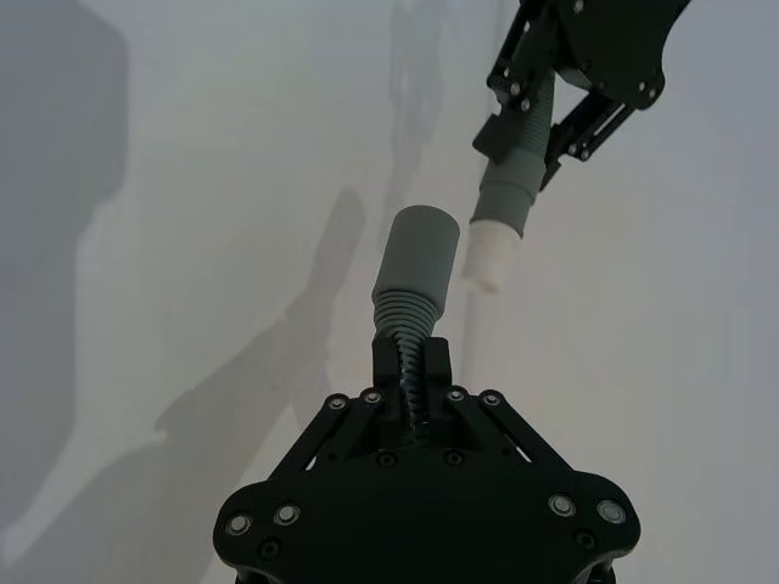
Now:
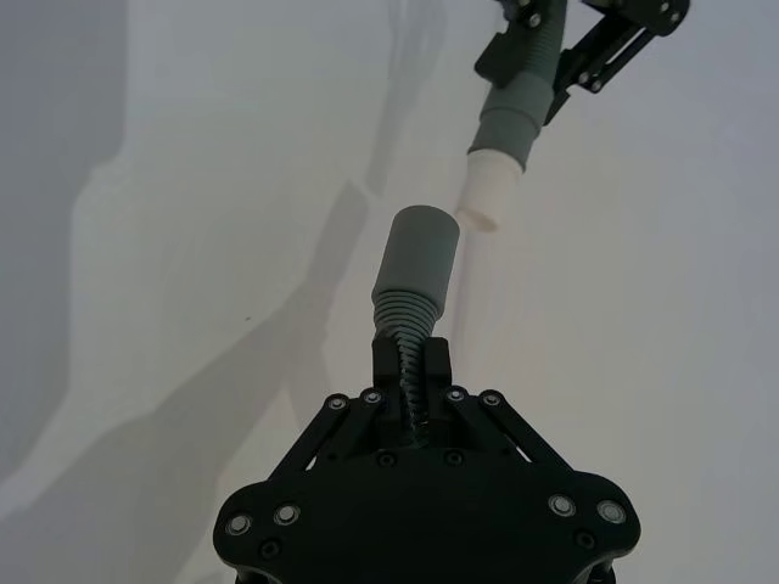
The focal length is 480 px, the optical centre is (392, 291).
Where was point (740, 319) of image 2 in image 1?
[739, 354]
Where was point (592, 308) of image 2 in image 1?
[594, 348]
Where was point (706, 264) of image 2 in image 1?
[702, 302]
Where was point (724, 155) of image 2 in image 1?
[713, 197]
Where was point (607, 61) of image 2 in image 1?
[595, 132]
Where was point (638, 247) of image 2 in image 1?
[636, 288]
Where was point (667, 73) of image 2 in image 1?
[653, 122]
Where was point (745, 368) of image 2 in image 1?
[748, 402]
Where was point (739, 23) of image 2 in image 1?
[717, 75]
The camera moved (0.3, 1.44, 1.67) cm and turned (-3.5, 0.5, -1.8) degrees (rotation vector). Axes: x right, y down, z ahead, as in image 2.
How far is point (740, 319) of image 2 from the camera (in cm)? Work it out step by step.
In image 1: (739, 354)
Lens distortion: small
Without the rotation = (739, 354) rotated by (3.5, -0.5, 1.8) degrees = (729, 335)
Disparity in y = 335 − 319 = 16 px
Pixels from centre = 335 − 291 = 44 px
Depth = (focal length × move down − pixels from centre × move ahead) / disparity = (480 × 1.44 − 44 × 1.67) / 16 = (691.2 − 73.48) / 16 = 617.72 / 16 = 38.6 cm
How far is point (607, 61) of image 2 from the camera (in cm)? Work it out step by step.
In image 1: (595, 132)
Lens distortion: small
Without the rotation = (595, 132) rotated by (3.5, -0.5, 1.8) degrees = (600, 106)
Disparity in y = 106 − 61 = 45 px
Pixels from centre = 106 − 291 = -185 px
Depth = (focal length × move down − pixels from centre × move ahead) / disparity = (480 × 1.44 − (-185) × 1.67) / 45 = (691.2 − (-308.95)) / 45 = 1000.15 / 45 = 22.2 cm
